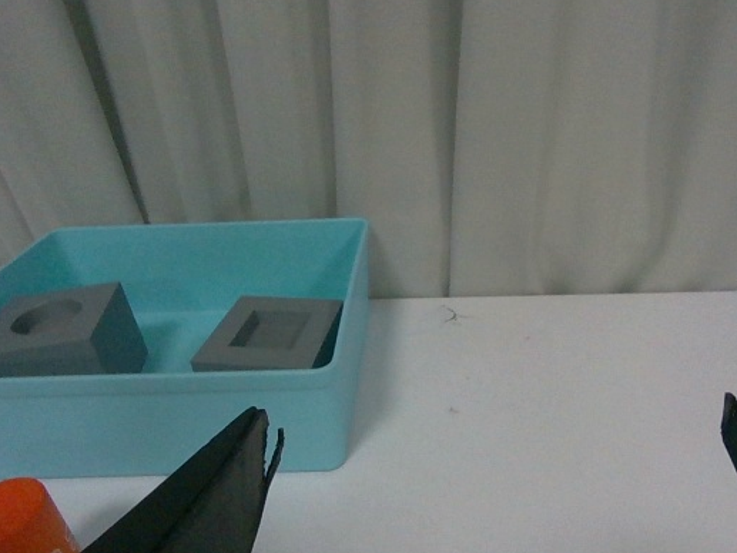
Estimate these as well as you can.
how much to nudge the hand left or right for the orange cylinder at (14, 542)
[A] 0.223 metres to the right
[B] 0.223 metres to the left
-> [B] 0.223 metres to the left
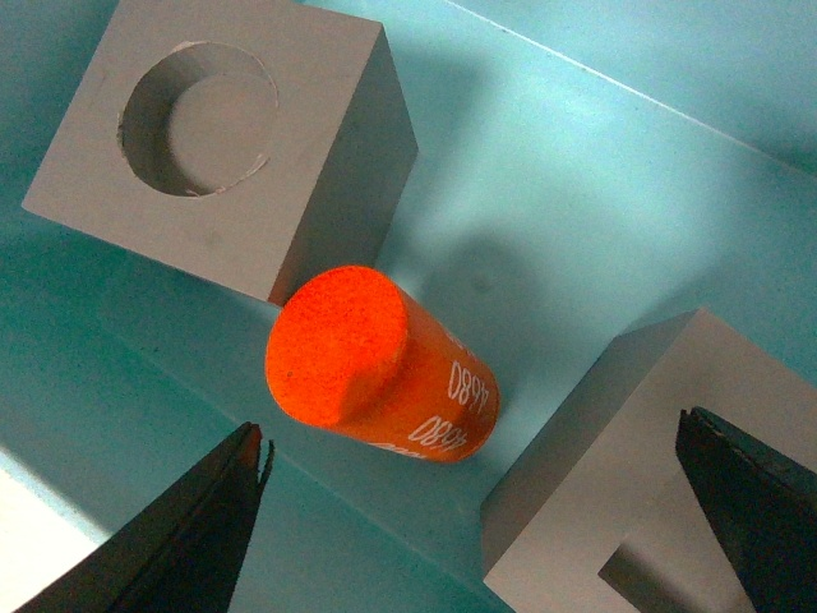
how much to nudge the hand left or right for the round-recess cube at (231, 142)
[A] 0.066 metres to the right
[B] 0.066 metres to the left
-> [B] 0.066 metres to the left
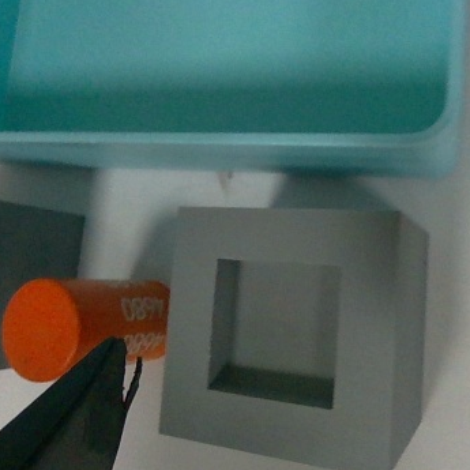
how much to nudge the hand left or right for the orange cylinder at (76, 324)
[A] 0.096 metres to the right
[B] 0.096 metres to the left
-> [B] 0.096 metres to the left
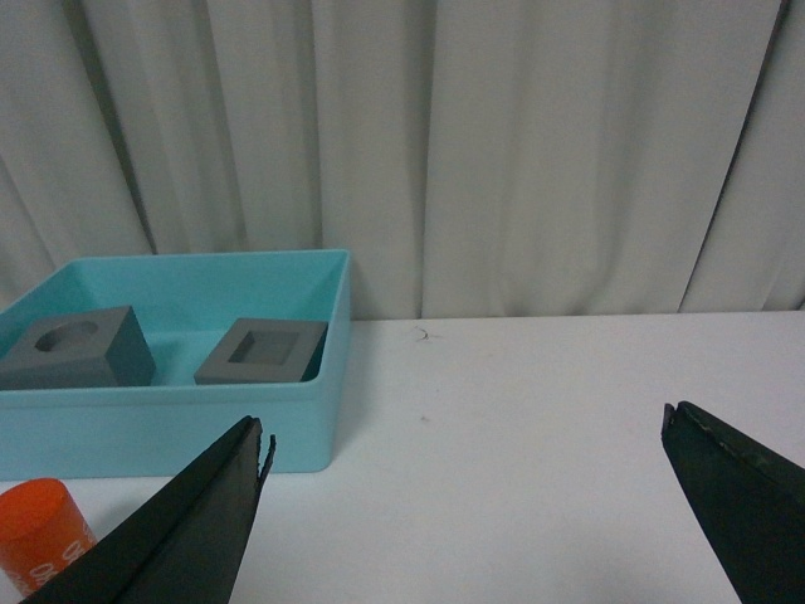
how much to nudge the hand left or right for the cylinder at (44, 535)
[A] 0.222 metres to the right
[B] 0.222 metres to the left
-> [B] 0.222 metres to the left
